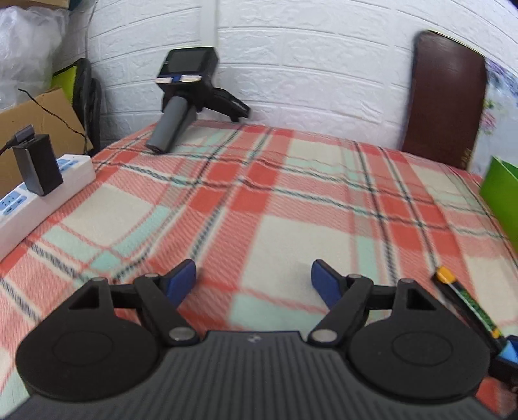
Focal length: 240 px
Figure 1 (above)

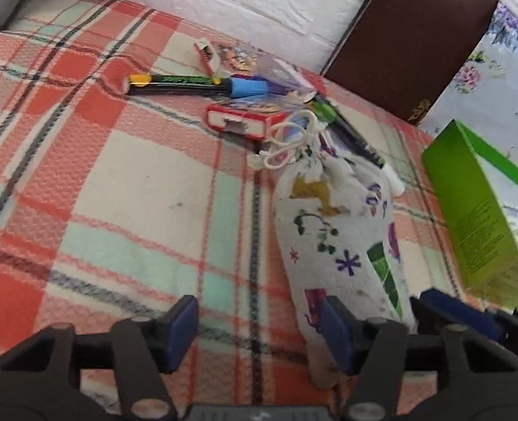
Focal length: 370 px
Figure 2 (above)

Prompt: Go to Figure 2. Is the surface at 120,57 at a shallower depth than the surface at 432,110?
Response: Yes

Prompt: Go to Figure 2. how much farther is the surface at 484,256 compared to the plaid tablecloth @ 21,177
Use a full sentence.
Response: Relative to the camera, the surface at 484,256 is deeper than the plaid tablecloth @ 21,177 by 12 centimeters.

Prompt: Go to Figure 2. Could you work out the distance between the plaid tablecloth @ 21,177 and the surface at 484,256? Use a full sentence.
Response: The distance of the plaid tablecloth @ 21,177 from the surface at 484,256 is about 36 centimeters.

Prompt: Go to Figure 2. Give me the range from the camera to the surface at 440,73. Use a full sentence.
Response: The depth of the surface at 440,73 is 46 centimeters.

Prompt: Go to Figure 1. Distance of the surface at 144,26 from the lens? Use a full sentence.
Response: The camera sees the surface at 144,26 at a depth of 37 centimeters.

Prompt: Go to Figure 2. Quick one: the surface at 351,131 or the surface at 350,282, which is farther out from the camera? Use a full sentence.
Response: Of the surface at 350,282 and the surface at 351,131, the one sitting further away is the surface at 351,131.

